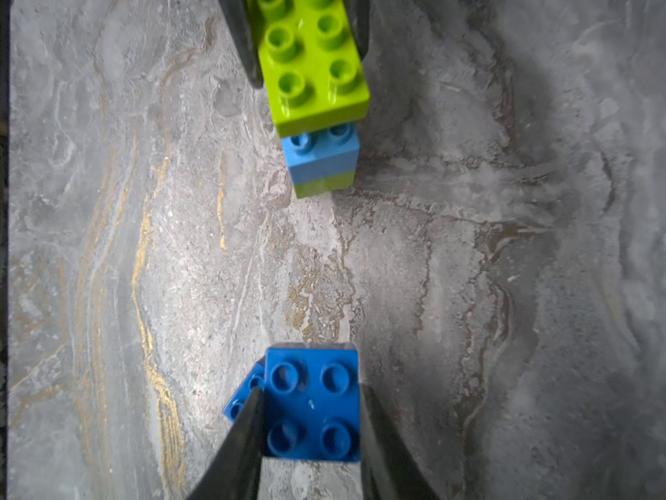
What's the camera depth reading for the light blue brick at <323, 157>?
116 millimeters

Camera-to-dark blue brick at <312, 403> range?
91 millimeters

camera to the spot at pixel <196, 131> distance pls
198 millimeters

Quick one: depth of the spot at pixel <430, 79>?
211 millimeters

